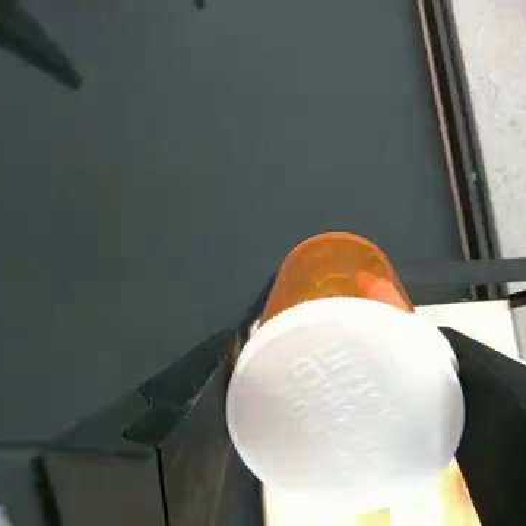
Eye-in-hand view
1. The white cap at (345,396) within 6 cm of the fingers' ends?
yes
